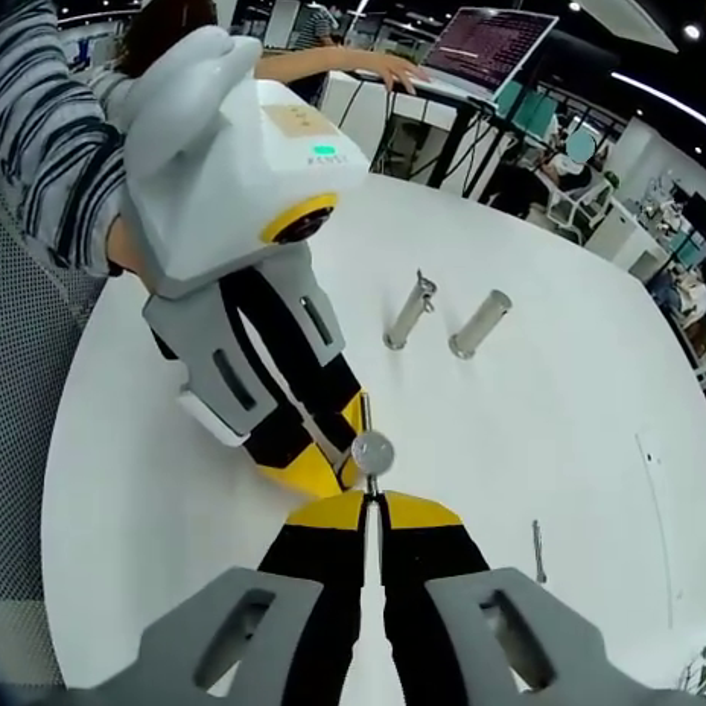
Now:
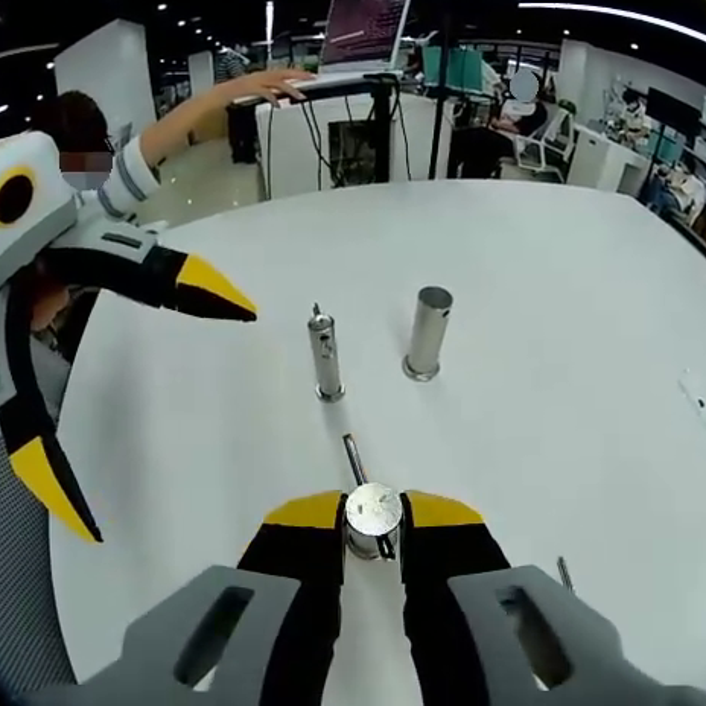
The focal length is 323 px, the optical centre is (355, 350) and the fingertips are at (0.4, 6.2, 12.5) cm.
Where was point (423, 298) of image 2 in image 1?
[495, 297]
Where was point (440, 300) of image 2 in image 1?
[506, 302]
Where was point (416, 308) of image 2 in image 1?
[483, 301]
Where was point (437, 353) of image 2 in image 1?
[481, 340]
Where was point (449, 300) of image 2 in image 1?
[509, 305]
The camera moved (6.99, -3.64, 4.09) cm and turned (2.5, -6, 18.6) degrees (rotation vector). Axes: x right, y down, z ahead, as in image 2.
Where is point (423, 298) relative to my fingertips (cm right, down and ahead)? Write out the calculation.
Match in image 1: (495, 297)
Lens distortion: too large to triangulate
Depth by eye ≈ 17.1 cm
Right of the camera = (x - centre x) × depth / focal length = (423 - 355) × 17.1 / 323 = 3.6 cm
Down from the camera = (y - centre y) × depth / focal length = (298 - 350) × 17.1 / 323 = -2.8 cm
Offset = (right, down, depth) - fingertips = (3.6, -2.8, 17.1) - (0.4, 6.2, 12.5) = (3.2, -9.0, 4.6) cm
Between the fingers? no
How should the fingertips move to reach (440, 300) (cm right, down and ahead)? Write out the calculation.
Match in image 1: (506, 302)
Lens distortion: too large to triangulate
Depth by eye ≈ 17.0 cm
Right of the camera = (x - centre x) × depth / focal length = (440 - 355) × 17.0 / 323 = 4.5 cm
Down from the camera = (y - centre y) × depth / focal length = (300 - 350) × 17.0 / 323 = -2.6 cm
Offset = (right, down, depth) - fingertips = (4.5, -2.6, 17.0) - (0.4, 6.2, 12.5) = (4.1, -8.8, 4.5) cm
Between the fingers? no
